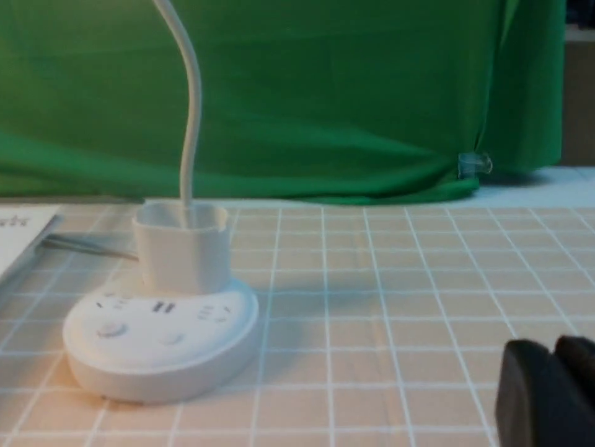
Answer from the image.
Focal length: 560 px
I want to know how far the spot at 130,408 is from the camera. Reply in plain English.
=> The depth at the spot at 130,408 is 360 millimetres.
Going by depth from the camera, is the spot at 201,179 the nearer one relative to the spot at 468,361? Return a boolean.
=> false
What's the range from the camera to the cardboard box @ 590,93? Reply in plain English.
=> The depth of the cardboard box @ 590,93 is 707 millimetres.
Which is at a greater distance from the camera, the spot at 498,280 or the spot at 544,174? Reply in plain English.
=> Of the spot at 498,280 and the spot at 544,174, the one sitting further away is the spot at 544,174.
